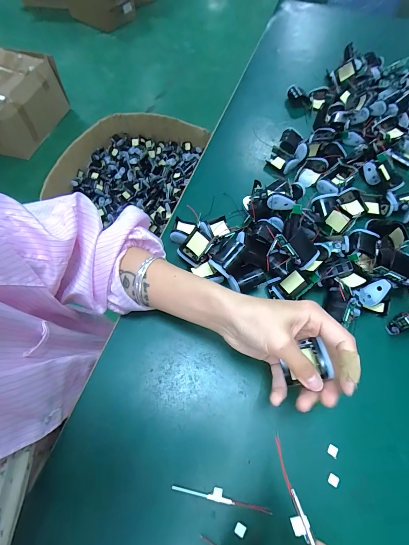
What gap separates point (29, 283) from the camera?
0.828 feet

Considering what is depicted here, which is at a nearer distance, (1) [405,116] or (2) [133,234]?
(2) [133,234]

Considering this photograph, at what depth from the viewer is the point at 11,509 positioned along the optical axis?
0.737 ft

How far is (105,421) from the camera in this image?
296 mm

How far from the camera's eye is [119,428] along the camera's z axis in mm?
293

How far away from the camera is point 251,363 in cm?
32.8

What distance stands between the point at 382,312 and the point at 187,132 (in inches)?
41.12

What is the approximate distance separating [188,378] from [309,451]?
5.60 inches

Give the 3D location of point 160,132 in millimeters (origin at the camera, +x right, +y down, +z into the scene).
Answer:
(-185, -589, 1171)

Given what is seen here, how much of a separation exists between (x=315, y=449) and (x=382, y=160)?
407 millimetres

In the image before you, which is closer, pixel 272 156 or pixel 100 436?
pixel 100 436

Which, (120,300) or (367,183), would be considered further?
(367,183)

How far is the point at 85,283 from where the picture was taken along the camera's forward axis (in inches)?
11.87

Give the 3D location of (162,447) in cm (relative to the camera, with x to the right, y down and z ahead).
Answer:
(-4.3, 17.9, 28.4)

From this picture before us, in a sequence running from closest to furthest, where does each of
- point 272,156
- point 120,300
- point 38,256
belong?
point 38,256
point 120,300
point 272,156

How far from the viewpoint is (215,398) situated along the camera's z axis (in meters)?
0.306

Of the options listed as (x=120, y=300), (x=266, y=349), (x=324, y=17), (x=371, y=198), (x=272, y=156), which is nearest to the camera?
(x=266, y=349)

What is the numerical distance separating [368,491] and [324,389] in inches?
4.87

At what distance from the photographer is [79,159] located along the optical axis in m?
1.232

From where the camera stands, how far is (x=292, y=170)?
0.455m

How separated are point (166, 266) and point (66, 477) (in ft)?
0.758

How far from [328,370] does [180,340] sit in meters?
0.165

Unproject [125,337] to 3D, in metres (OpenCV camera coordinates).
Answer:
(-0.095, 0.079, 0.336)
